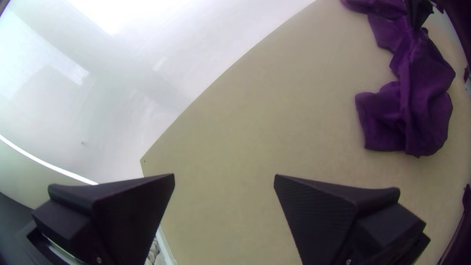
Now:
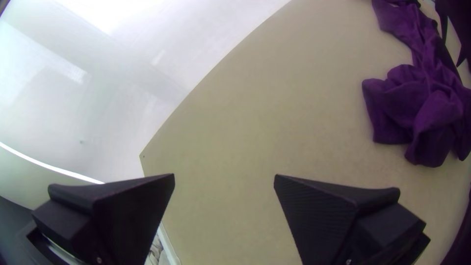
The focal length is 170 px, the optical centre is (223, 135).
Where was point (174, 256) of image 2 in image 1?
[171, 258]
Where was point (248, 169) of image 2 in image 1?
[248, 174]
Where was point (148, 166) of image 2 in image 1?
[149, 169]
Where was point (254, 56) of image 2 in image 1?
[255, 68]
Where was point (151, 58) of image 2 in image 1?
[155, 64]
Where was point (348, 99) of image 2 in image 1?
[342, 110]
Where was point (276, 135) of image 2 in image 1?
[274, 143]
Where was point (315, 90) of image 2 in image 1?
[312, 102]
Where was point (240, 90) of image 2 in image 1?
[241, 100]
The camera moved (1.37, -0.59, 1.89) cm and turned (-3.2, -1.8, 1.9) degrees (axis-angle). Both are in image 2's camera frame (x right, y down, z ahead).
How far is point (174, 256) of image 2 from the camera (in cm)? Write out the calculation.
Same point in image 1: (171, 258)
Lens distortion: too large to triangulate
Estimated depth ≈ 30.4 cm
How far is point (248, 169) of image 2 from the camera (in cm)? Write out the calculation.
Same point in image 1: (248, 174)
Lens distortion: small
With the camera's turn undone = (248, 174) rotated by (3.2, 1.8, -1.9) degrees = (254, 163)
Disparity in x = 254 - 248 = 6 px, too small to triangulate
Estimated depth ≈ 29.6 cm
